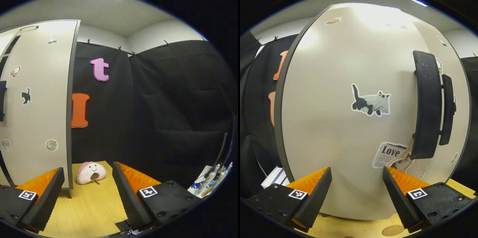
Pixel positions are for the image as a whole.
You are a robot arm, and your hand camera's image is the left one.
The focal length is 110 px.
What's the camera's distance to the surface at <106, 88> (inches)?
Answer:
38.1 in
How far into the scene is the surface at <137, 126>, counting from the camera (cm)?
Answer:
109.8 cm
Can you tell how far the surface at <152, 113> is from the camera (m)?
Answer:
1.002 m
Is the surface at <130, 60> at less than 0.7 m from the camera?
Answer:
No
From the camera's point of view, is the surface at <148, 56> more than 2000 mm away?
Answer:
No
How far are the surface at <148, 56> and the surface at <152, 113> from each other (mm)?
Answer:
718 mm
